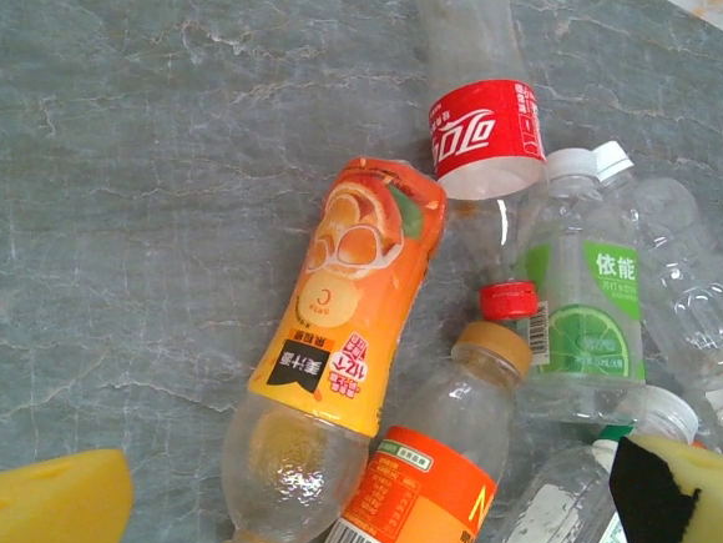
extra depth of the surface at (441, 156) over the orange-yellow bottle at (350, 305) - 6.3 cm
extra depth of the red-labelled bottle at (484, 135) over the surface at (272, 416) - 6.3 cm
extra depth of the surface at (453, 232) over the surface at (182, 347) - 6.1 cm
depth to the surface at (141, 222) - 25.3 cm
depth of the lime bottle at (587, 318) - 25.2 cm
depth at the surface at (146, 24) - 27.9 cm
range to the surface at (575, 357) - 24.7 cm
